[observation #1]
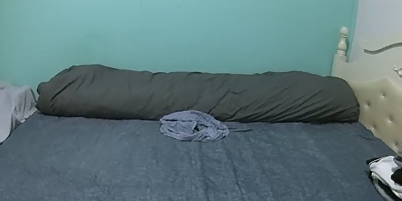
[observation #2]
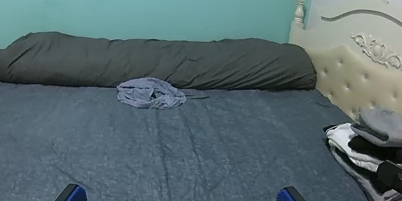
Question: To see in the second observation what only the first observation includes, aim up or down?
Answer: up

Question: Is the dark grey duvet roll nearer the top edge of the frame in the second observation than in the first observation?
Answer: yes

